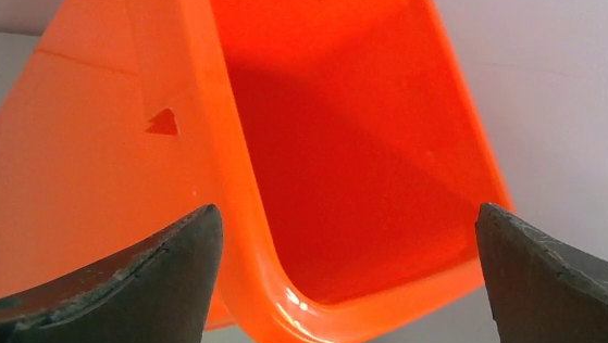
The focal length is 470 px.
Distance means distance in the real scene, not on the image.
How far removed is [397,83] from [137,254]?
0.381 metres

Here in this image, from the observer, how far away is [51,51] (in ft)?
1.070

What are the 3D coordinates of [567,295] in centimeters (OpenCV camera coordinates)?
(4.9, 2.3, 8.3)

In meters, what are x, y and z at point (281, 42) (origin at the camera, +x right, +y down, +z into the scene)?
(-0.022, -0.128, 0.464)

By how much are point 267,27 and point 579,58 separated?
36.3cm

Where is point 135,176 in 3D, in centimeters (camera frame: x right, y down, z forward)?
(-8.4, 0.2, 24.4)

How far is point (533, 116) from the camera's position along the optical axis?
21.81 inches

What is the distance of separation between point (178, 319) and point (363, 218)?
360 millimetres

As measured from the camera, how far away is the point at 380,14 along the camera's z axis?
0.454 meters

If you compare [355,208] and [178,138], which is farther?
[355,208]

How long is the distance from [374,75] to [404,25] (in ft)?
0.185

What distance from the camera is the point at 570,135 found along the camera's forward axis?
20.88 inches

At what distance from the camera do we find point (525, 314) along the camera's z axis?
10.4cm

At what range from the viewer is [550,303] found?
9.0 cm

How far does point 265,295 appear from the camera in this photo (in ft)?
0.556

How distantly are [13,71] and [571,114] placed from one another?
627 millimetres

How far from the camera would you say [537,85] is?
0.545m

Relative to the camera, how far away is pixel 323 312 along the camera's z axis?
7.22 inches

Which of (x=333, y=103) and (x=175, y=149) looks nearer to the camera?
(x=175, y=149)

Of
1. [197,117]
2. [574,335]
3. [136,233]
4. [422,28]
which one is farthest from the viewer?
[422,28]

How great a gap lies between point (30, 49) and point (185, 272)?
531 millimetres

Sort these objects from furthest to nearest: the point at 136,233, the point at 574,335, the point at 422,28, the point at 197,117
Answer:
the point at 422,28 → the point at 136,233 → the point at 197,117 → the point at 574,335
